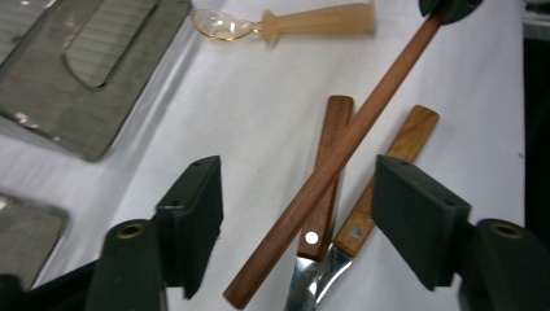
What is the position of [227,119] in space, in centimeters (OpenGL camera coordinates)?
(-3.1, 2.4, -18.5)

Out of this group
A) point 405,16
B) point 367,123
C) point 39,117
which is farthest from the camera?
point 405,16

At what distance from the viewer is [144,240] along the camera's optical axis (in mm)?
63

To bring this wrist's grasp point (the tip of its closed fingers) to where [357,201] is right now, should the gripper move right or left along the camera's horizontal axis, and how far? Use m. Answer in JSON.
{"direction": "right", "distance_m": 0.034}

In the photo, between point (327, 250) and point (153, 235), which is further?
point (327, 250)

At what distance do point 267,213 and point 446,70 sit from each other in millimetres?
151

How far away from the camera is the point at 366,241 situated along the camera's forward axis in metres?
0.149

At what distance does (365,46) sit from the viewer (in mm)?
200

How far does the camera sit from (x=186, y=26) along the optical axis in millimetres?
222

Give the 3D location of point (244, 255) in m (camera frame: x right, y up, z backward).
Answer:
(-0.016, -0.054, -0.151)

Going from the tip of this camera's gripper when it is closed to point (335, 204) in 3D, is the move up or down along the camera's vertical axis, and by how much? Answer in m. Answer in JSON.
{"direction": "down", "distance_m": 0.019}

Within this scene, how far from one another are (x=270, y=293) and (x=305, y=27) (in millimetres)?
173

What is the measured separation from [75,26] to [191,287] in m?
0.142

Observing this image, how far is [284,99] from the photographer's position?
188mm

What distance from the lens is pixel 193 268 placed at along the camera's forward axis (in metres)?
0.072

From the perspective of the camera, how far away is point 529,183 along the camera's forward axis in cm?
17.6

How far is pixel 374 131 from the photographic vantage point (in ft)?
0.567

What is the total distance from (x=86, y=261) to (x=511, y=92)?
274 mm

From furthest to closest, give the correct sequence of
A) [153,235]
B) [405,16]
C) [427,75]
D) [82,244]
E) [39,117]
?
1. [405,16]
2. [427,75]
3. [82,244]
4. [39,117]
5. [153,235]

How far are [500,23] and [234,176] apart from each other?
214 millimetres

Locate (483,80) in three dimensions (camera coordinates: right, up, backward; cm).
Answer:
(13.5, 4.9, -18.0)

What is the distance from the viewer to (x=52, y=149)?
0.184 meters

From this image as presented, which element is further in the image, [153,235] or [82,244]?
[82,244]

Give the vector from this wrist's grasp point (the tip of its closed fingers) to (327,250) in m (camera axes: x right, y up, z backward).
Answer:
(0.017, -0.040, -0.027)

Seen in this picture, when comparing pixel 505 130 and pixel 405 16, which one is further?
pixel 405 16

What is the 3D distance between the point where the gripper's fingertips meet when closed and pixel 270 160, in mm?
60
